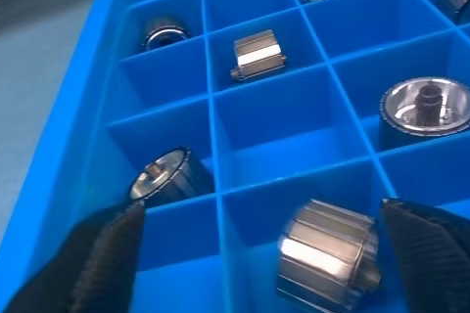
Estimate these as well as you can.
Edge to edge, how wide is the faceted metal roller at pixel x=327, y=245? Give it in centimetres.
Best guess: 3.1 centimetres.
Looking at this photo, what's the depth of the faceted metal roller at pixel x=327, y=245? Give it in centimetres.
Depth: 11.3 centimetres.
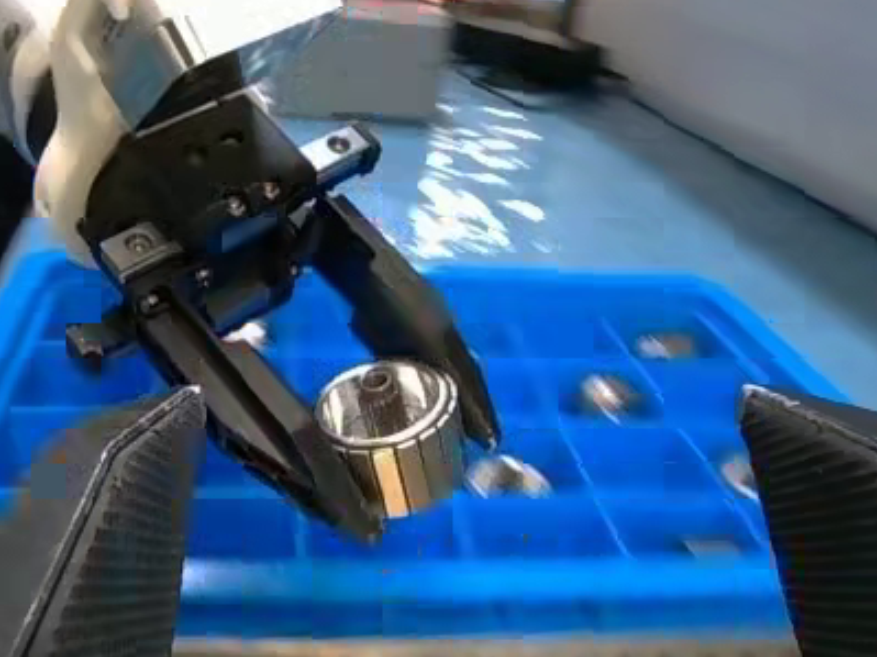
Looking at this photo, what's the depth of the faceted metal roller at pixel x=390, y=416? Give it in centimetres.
Depth: 19.6 centimetres.
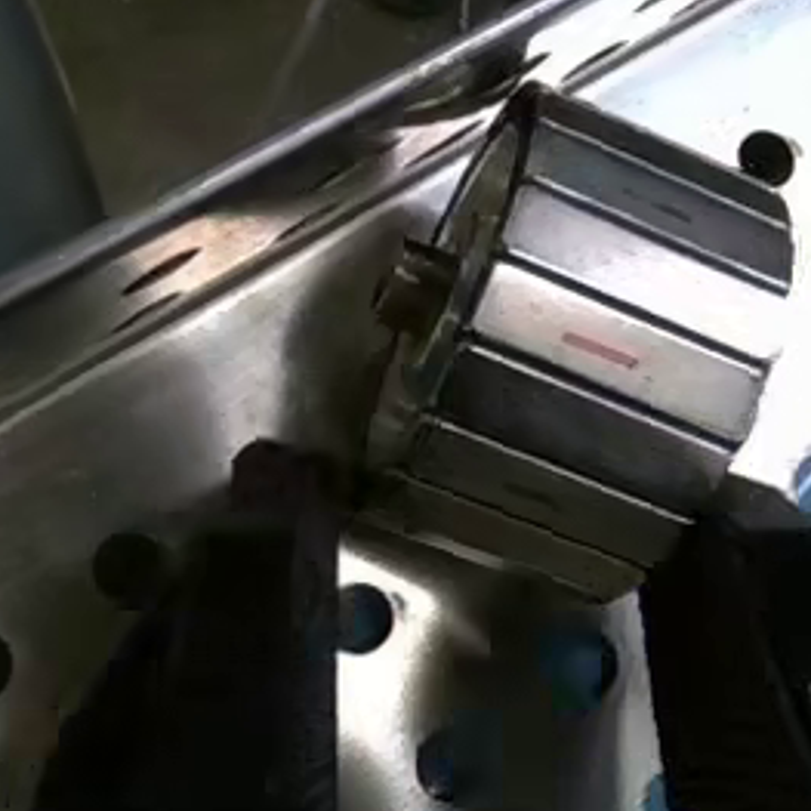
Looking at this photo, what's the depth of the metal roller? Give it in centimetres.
Depth: 8.4 centimetres.
